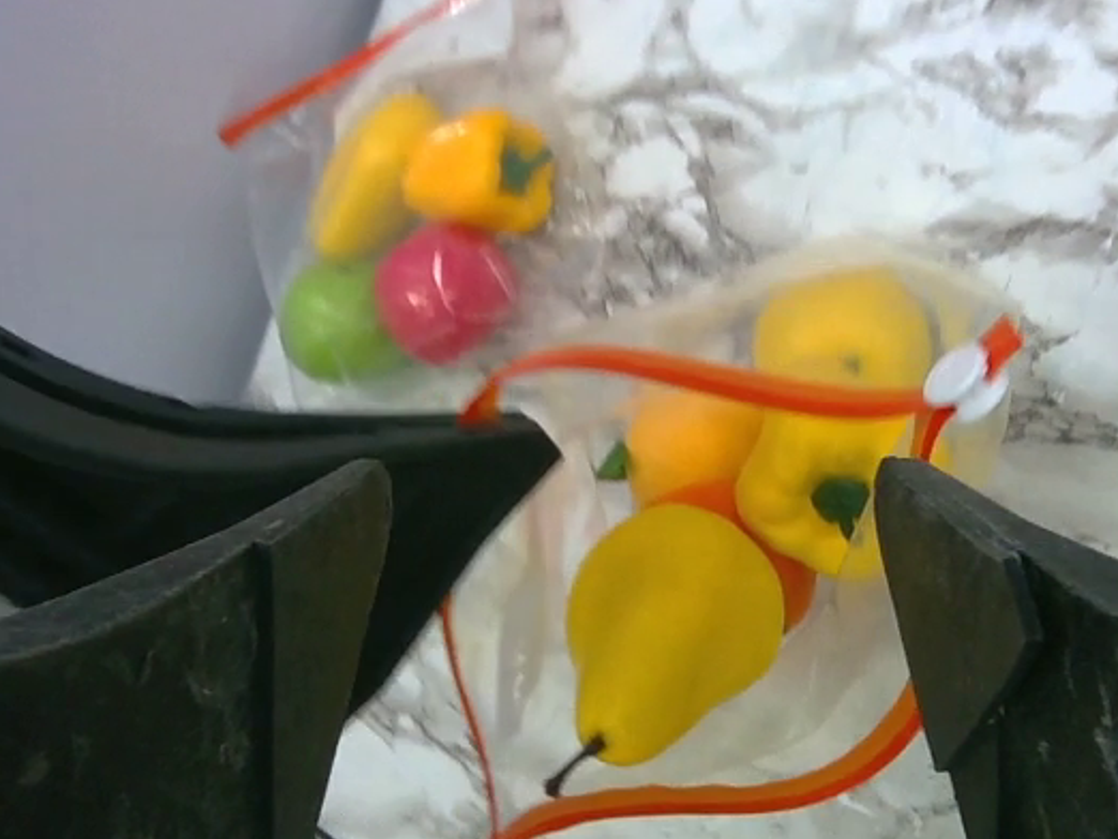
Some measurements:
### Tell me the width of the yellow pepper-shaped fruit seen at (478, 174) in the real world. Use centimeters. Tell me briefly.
Looks like 8.1 cm.

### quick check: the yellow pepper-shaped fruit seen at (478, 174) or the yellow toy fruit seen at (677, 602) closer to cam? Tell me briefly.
The yellow toy fruit sits closer.

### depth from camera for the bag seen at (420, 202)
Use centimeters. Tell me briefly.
It's 49.3 cm away.

